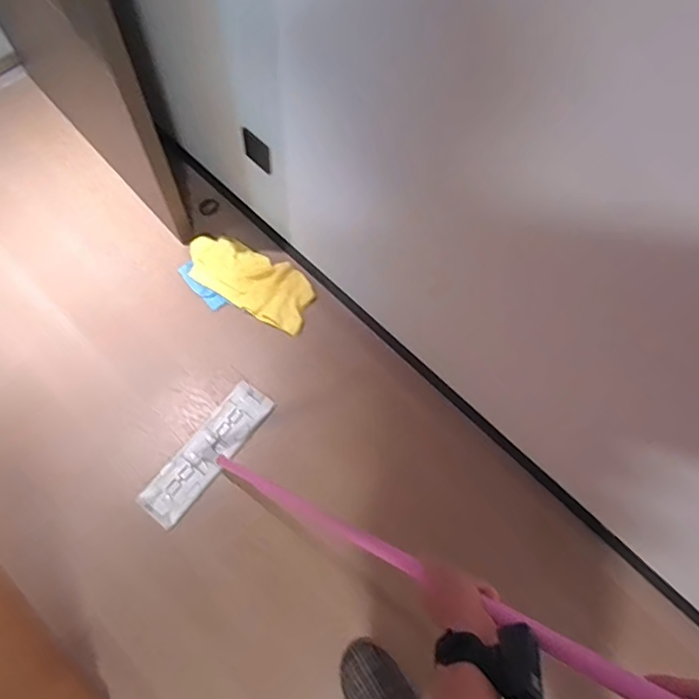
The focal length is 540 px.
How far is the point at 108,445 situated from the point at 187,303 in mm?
427

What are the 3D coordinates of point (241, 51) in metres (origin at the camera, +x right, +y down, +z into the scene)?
(-0.206, -0.568, 1.032)

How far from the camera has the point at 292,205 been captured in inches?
54.40

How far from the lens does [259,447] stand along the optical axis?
141.6 centimetres

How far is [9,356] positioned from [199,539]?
0.725 meters

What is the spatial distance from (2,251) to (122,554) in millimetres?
962

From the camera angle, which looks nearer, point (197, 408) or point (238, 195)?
point (197, 408)

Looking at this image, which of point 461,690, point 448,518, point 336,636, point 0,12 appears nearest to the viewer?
point 461,690

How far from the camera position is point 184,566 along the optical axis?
1.263 meters

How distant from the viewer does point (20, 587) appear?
124.2cm

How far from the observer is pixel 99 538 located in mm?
1256

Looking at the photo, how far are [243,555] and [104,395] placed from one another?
0.551m

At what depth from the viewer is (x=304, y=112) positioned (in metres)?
1.044

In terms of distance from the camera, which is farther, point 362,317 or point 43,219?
point 43,219

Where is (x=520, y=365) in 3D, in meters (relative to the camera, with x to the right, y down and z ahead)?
(0.353, 0.033, 1.116)

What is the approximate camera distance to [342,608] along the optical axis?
48.92 inches

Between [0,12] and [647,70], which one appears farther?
[0,12]

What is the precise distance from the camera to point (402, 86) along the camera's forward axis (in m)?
0.801

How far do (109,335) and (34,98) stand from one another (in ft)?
3.247

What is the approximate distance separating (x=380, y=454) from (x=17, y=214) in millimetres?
1301

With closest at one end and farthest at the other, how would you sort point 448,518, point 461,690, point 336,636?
point 461,690 < point 336,636 < point 448,518

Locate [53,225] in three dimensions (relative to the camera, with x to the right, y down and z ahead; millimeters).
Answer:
(-893, -375, 1633)

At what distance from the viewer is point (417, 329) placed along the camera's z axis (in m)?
1.356
